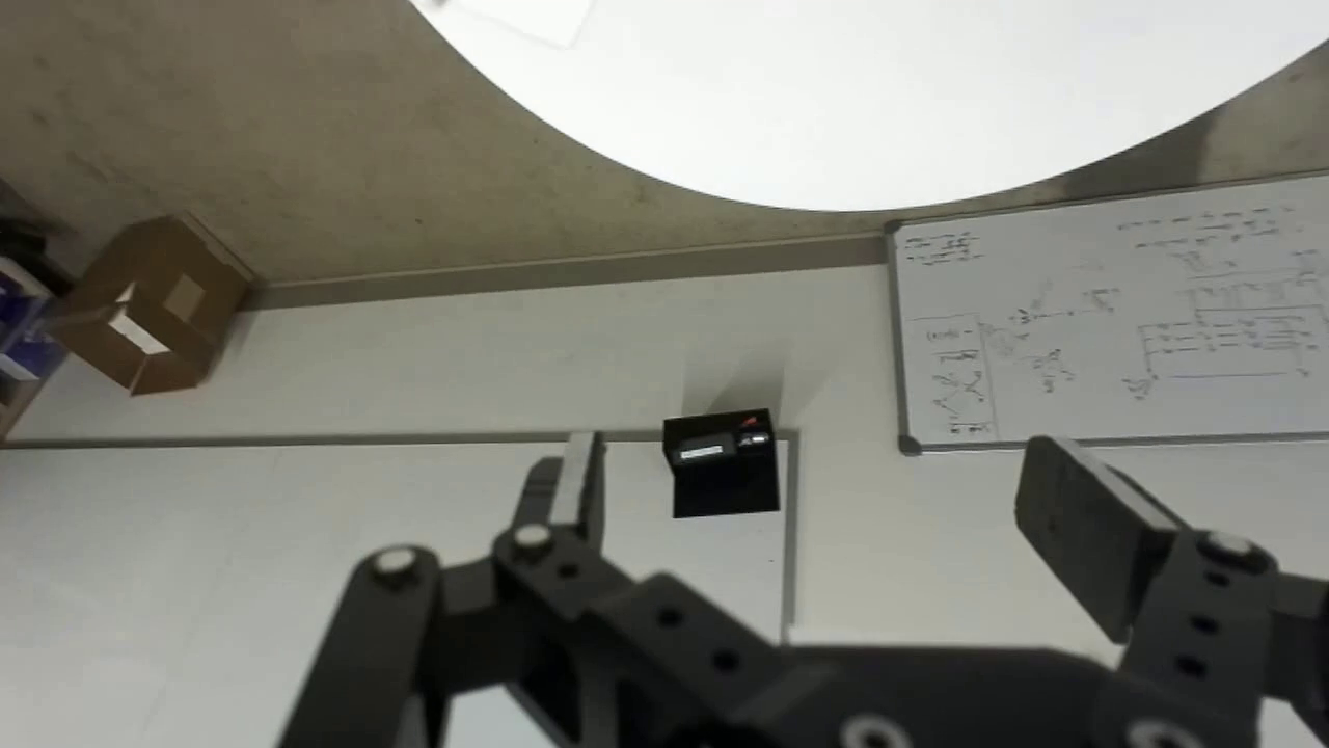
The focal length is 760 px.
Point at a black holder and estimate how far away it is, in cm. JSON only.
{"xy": [722, 468], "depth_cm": 146.5}
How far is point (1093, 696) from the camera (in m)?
0.080
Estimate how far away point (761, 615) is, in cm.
130.9
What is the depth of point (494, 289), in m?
2.003
